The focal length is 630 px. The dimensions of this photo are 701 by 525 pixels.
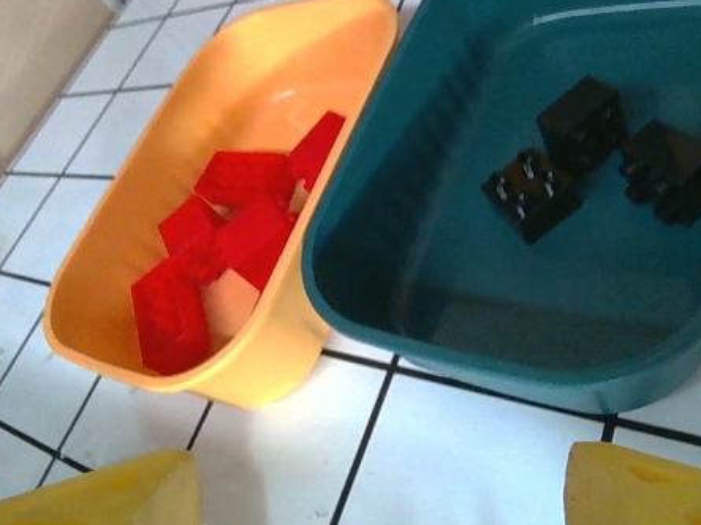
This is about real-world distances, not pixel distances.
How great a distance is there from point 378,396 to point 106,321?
0.173m

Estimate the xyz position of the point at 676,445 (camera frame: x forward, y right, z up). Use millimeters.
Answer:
(220, 116, -65)

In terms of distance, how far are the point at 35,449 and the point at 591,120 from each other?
14.53 inches

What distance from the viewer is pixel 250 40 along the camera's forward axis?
41.1 centimetres

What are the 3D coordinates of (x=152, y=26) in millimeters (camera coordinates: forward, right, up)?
(640, -203, 243)

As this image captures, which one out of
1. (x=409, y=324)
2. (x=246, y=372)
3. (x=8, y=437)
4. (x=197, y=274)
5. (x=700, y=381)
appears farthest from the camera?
(x=8, y=437)

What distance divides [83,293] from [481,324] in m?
0.226

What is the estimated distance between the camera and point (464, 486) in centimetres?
25.0

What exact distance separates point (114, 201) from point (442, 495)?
0.251 m

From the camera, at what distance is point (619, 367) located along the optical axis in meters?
0.178

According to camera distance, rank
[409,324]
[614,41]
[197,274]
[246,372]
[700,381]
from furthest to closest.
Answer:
[197,274], [614,41], [409,324], [246,372], [700,381]

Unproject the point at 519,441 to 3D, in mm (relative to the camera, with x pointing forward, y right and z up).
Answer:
(248, 67, -71)

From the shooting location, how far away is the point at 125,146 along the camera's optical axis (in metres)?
0.536

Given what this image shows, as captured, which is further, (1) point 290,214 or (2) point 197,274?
(2) point 197,274

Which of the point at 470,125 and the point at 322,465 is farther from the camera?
the point at 470,125

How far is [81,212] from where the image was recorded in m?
0.513

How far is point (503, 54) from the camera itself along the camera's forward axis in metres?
0.354

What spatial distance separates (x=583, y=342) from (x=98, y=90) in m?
0.545

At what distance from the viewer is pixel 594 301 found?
25.9 cm

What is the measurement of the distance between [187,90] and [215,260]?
11.8 cm

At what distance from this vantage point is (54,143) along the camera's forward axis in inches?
24.00

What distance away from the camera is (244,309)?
356mm
